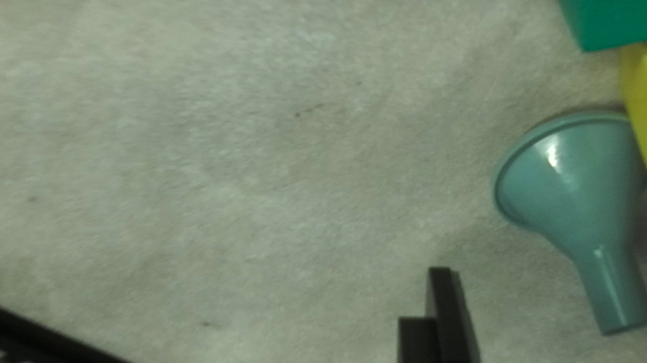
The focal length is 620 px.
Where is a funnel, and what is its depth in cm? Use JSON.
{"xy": [573, 176], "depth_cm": 19.5}
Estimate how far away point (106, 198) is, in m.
0.226
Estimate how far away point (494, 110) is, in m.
0.198
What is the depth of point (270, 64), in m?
0.188
